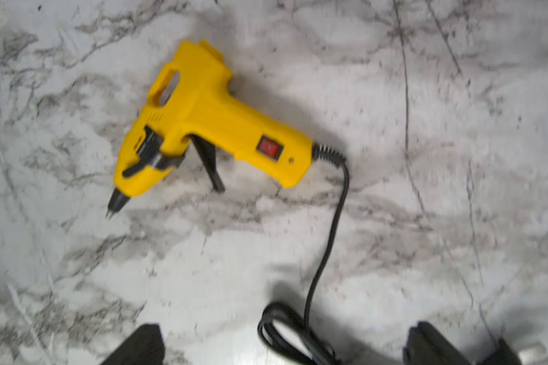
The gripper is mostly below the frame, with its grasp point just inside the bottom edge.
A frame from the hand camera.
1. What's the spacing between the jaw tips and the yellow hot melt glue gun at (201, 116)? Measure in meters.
From the end effector fingertips to the yellow hot melt glue gun at (201, 116) it is 0.133 m.
